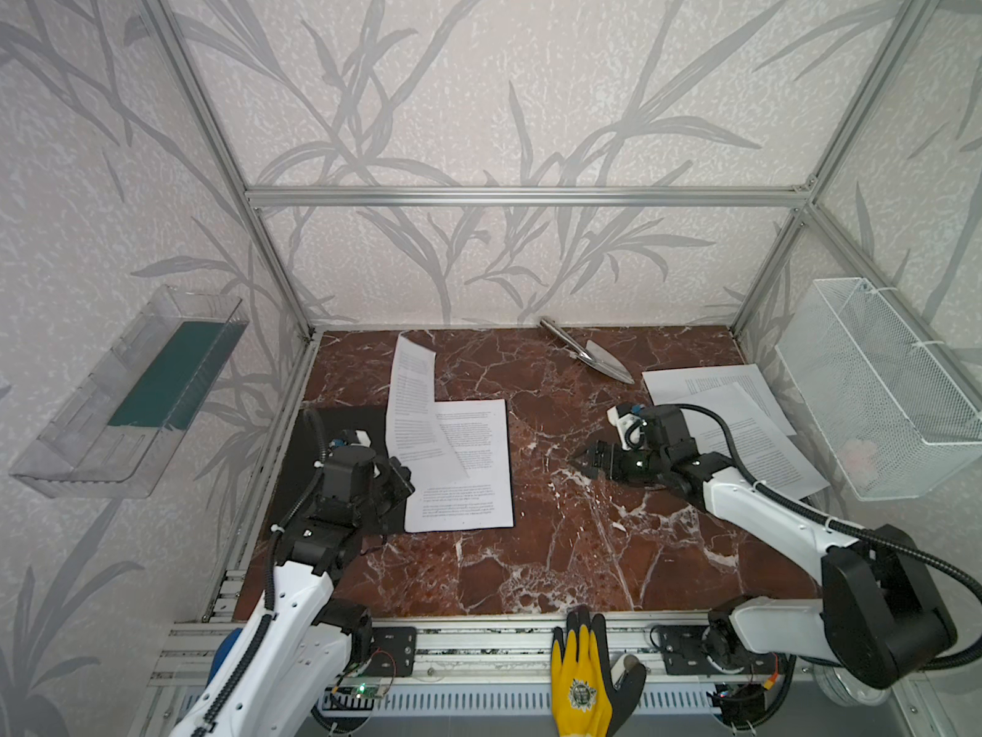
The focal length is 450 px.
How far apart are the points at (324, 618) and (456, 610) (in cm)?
24.2
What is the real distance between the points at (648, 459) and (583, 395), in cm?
35.9
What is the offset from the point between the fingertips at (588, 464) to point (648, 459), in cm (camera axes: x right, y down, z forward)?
7.9, -3.3, -11.7
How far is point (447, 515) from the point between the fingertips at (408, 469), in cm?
15.3
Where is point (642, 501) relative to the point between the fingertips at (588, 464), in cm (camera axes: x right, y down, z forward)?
12.1, 8.9, 5.6
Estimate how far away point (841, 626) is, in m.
0.44
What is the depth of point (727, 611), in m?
0.66
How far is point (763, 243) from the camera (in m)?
1.09
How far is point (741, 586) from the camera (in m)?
0.83
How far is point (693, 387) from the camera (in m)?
1.12
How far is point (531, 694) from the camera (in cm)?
72.3
